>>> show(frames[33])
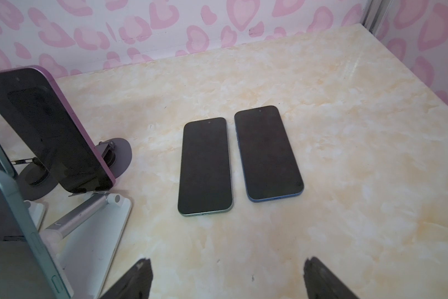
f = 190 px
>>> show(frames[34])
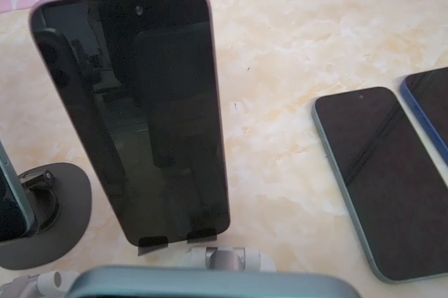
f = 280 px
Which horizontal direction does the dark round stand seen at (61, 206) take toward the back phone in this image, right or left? Right.
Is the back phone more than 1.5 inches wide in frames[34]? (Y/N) Y.
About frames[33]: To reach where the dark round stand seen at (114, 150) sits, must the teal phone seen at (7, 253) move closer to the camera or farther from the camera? Farther.
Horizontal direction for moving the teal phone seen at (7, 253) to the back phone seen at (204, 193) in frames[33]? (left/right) Right.
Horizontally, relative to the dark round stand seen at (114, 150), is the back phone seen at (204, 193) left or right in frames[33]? Right.
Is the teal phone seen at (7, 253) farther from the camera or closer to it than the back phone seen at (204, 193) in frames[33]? Closer.
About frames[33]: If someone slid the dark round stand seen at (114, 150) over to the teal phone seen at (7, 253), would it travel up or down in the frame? Down.
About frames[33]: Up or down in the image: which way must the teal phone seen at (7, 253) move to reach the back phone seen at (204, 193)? Up.
